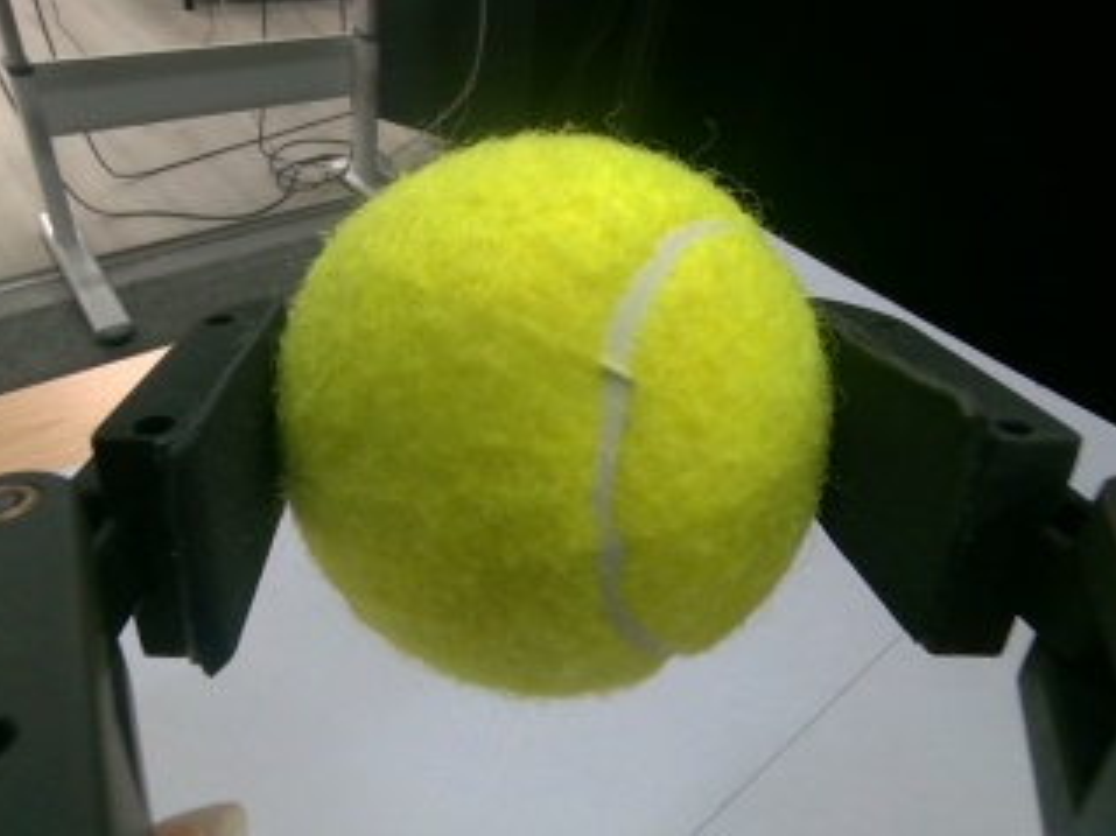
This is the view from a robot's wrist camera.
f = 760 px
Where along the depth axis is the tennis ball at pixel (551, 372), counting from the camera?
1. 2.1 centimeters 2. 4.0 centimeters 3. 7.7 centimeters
3
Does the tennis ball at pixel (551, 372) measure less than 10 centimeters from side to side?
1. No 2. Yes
2
